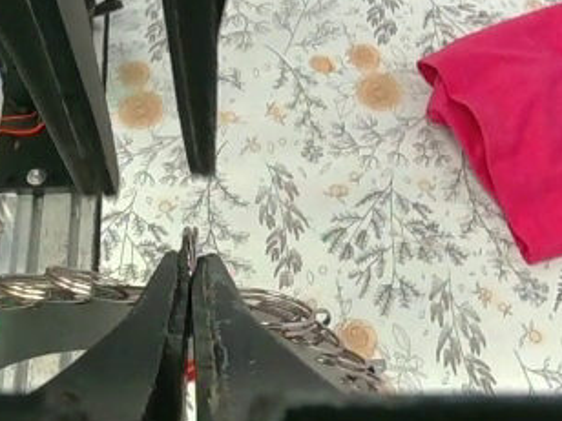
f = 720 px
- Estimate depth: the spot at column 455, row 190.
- 0.57 m
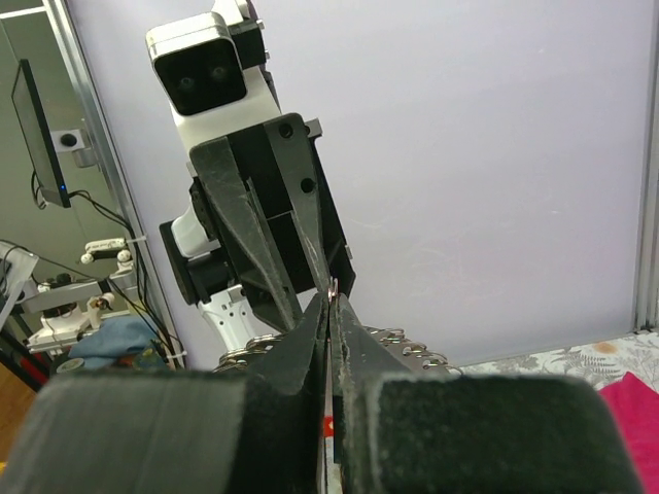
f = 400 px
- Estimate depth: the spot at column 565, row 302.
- 0.88 m
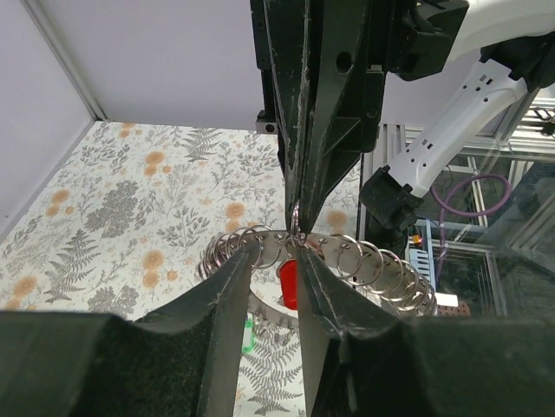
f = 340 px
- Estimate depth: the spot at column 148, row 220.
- 0.68 m
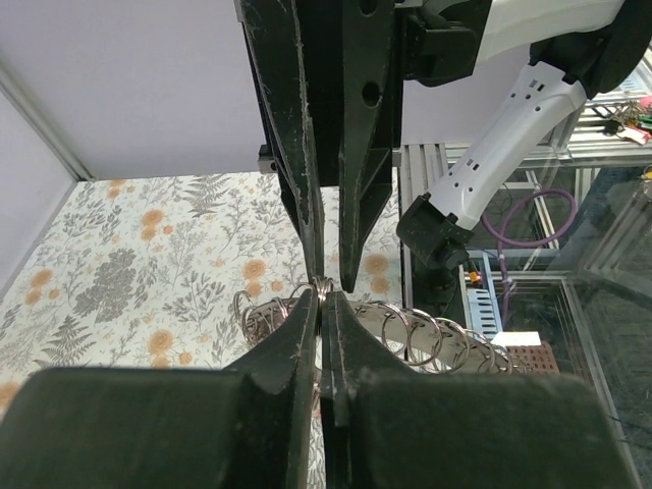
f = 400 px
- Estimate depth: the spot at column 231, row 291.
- 0.64 m
